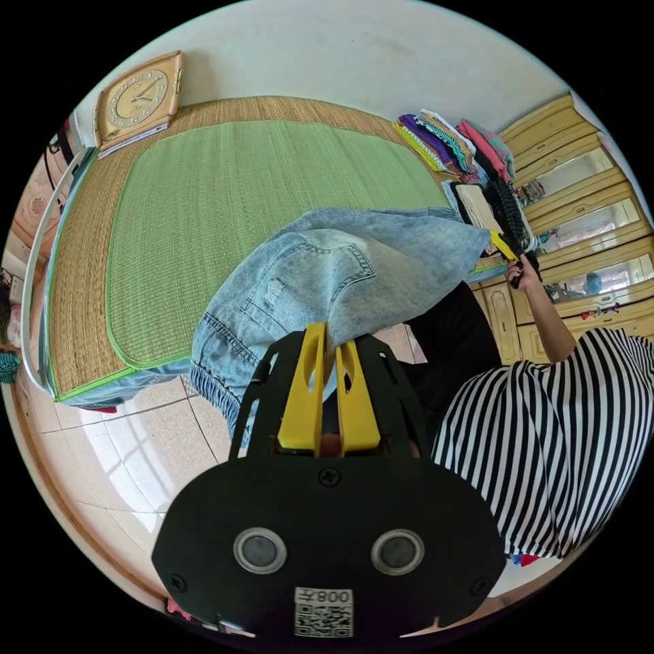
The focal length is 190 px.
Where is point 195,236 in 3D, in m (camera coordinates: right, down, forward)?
(-0.275, -0.199, 0.299)

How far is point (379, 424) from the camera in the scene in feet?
0.22

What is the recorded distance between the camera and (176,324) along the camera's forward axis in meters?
0.28

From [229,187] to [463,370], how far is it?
74.0 centimetres

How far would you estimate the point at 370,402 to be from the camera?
0.251 ft

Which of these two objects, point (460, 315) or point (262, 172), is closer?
point (262, 172)

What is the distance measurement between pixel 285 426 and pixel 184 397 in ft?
3.35

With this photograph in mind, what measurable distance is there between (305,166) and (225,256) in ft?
1.20

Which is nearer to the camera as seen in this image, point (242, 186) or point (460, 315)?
point (242, 186)

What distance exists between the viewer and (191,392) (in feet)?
2.50

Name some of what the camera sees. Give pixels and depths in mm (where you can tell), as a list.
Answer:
- clock (135, 98)
- blue jeans (340, 272)
- bed (224, 192): 325 mm

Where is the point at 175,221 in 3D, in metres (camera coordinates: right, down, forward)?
(-0.332, -0.240, 0.283)

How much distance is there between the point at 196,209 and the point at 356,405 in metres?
0.48

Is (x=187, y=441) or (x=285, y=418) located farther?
(x=187, y=441)

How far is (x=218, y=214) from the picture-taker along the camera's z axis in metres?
0.32

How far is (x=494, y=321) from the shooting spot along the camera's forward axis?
1.40 meters

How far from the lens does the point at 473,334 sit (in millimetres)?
472

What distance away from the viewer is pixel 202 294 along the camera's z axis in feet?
0.98
